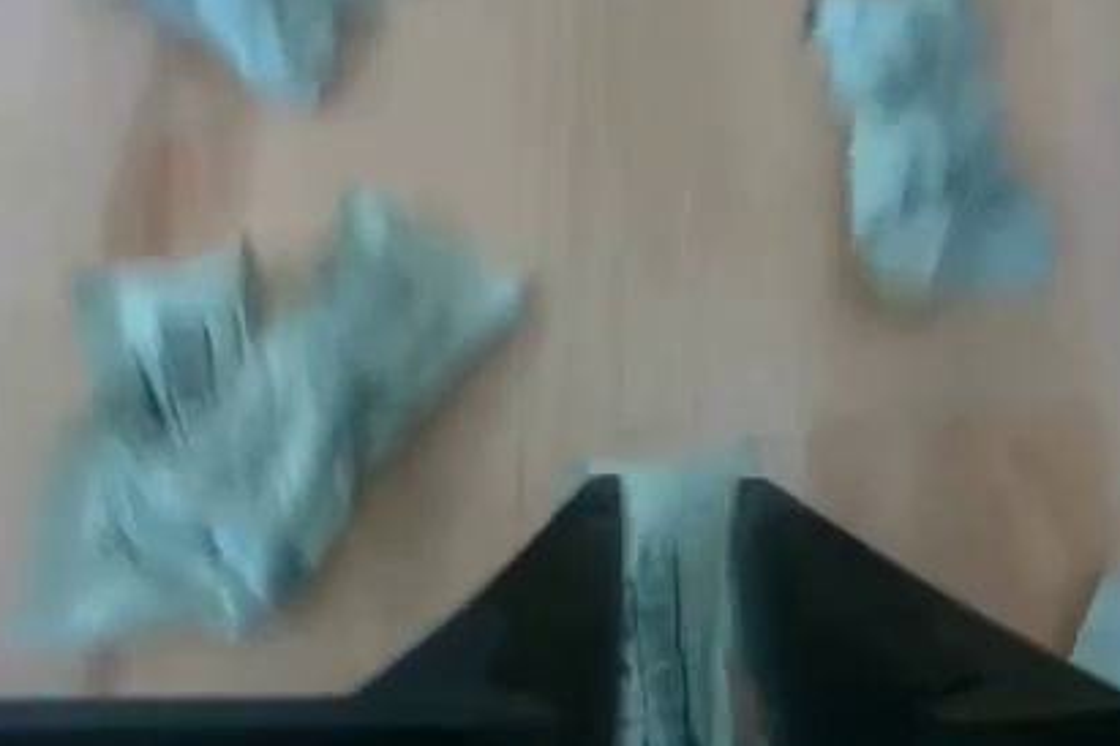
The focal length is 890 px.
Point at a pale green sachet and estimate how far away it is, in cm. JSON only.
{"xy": [208, 472], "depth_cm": 11.7}
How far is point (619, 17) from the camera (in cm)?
14.9
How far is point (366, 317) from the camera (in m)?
0.126
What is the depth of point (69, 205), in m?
0.142
